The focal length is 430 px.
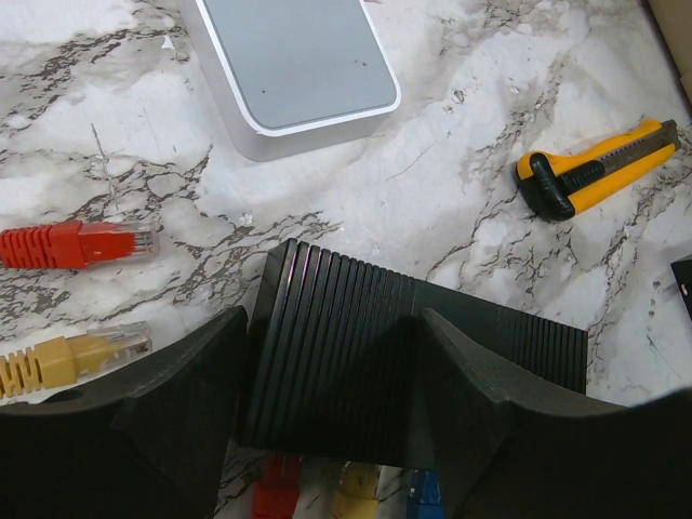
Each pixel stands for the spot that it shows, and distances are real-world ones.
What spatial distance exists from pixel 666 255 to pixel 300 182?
0.24 metres

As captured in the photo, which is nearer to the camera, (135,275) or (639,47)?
(135,275)

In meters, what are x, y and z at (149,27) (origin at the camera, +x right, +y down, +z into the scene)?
(-0.077, -0.091, 0.161)

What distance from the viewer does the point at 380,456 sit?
0.454 feet

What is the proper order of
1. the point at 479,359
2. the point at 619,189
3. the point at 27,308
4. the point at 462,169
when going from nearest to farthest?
the point at 479,359, the point at 27,308, the point at 462,169, the point at 619,189

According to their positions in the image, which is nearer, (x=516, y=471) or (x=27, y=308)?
(x=516, y=471)

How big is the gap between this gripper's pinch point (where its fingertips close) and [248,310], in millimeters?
31

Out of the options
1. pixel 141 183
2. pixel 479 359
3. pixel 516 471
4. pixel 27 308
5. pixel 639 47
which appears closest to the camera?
pixel 516 471

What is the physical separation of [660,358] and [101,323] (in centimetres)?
28.4

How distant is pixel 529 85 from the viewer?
0.796 feet

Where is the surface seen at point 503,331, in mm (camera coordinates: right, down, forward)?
(60, 26, 165)

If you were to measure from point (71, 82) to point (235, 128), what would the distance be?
0.06 metres

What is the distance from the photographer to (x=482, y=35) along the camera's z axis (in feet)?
0.77

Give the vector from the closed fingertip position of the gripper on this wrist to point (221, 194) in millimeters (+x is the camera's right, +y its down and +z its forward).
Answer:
(-42, -46, 11)

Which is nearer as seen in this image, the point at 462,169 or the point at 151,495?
the point at 151,495

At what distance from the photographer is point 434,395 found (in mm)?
116

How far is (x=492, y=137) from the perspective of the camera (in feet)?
0.73

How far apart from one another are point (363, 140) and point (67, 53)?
116mm

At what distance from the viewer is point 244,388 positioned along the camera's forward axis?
133mm

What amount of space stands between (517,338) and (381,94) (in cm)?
11.2

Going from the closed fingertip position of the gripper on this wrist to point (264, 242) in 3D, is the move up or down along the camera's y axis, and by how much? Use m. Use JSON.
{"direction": "up", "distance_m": 0.027}

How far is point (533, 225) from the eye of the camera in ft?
0.73

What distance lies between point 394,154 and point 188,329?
117 millimetres

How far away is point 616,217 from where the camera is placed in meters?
0.25

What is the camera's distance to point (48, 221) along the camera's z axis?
136mm

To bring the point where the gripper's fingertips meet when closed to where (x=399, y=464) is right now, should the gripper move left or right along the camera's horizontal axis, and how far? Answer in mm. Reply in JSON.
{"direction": "right", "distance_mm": 23}

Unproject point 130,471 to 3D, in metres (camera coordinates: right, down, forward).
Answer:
(-0.037, 0.035, 0.070)
